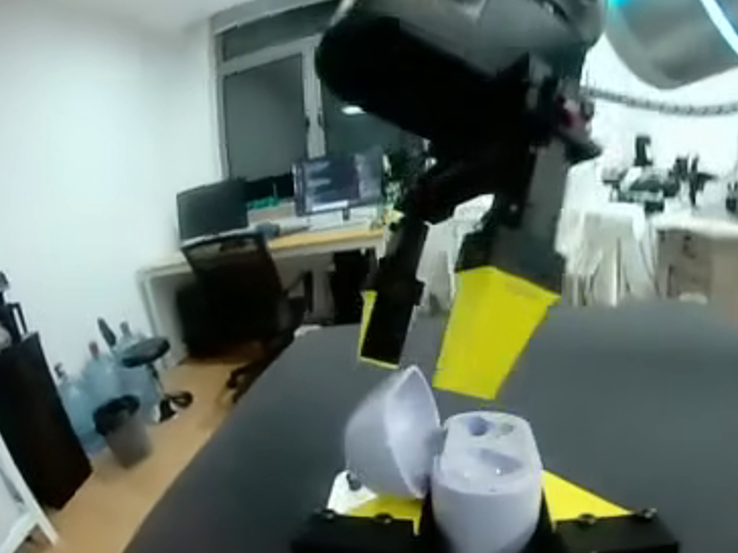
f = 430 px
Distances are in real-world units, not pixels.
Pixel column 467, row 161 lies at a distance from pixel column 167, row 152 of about 3133 mm.
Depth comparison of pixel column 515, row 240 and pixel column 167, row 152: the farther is pixel column 167, row 152.
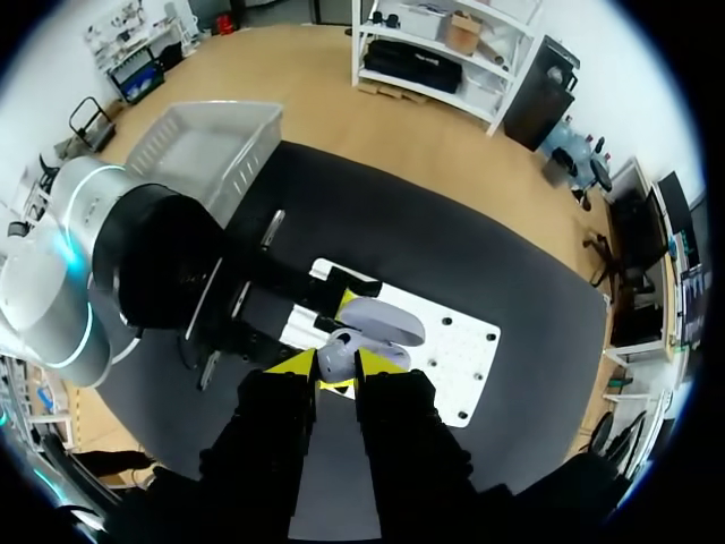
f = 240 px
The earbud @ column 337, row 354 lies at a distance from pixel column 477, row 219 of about 361 mm.
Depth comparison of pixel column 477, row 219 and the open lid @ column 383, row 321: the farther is pixel column 477, row 219.
